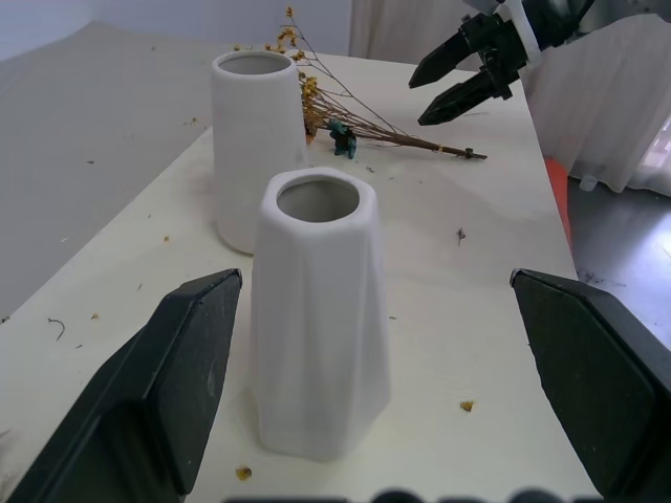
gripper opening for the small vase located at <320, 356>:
5.4 cm
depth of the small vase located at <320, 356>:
16.4 cm
